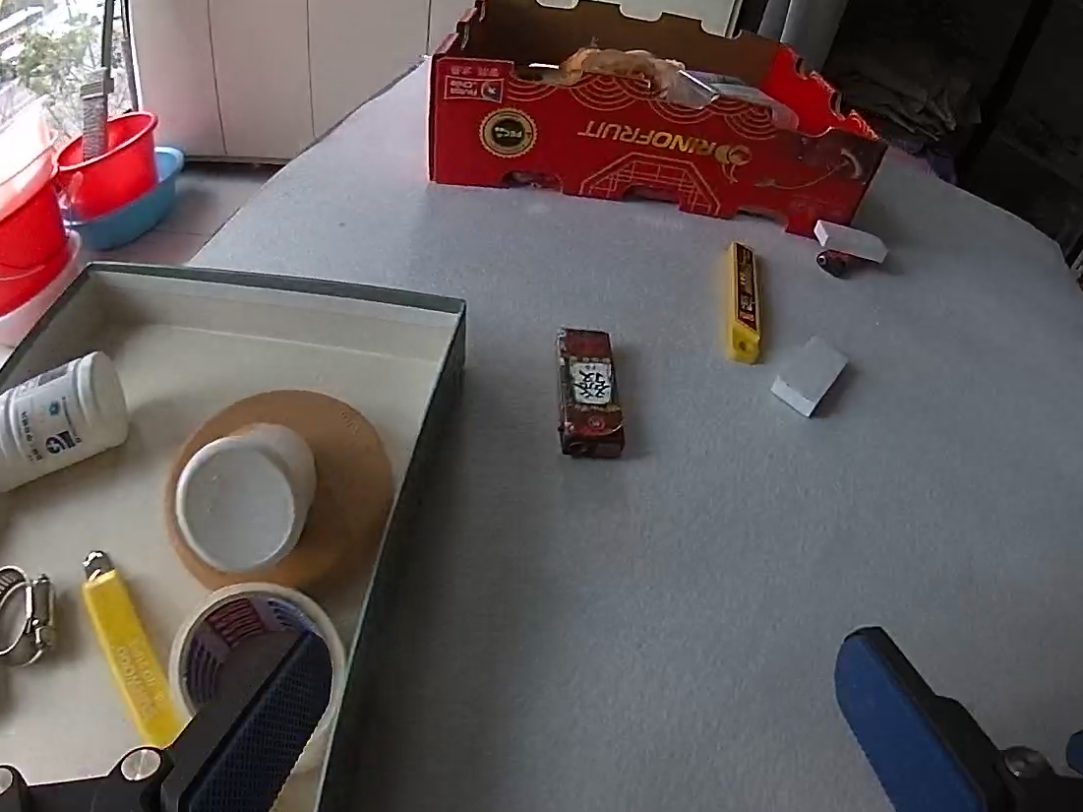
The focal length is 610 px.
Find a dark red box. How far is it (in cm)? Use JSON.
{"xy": [590, 393], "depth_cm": 24.2}
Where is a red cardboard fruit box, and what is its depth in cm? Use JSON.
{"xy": [647, 150], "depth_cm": 33.2}
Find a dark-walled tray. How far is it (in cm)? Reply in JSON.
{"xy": [411, 479], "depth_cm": 18.5}
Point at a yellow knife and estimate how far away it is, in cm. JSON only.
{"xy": [131, 656], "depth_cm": 13.9}
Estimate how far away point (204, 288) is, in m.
0.223
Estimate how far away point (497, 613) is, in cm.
19.4
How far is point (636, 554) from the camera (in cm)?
21.5
